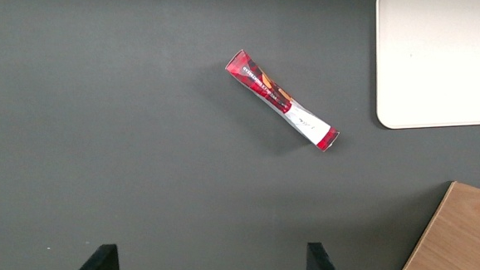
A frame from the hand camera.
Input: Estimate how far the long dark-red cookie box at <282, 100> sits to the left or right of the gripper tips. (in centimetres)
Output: Right by 9.1 centimetres
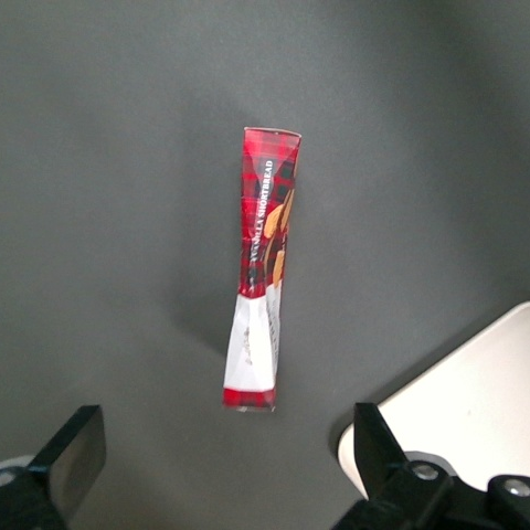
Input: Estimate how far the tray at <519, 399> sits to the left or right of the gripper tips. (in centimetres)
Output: Right by 28.0 centimetres
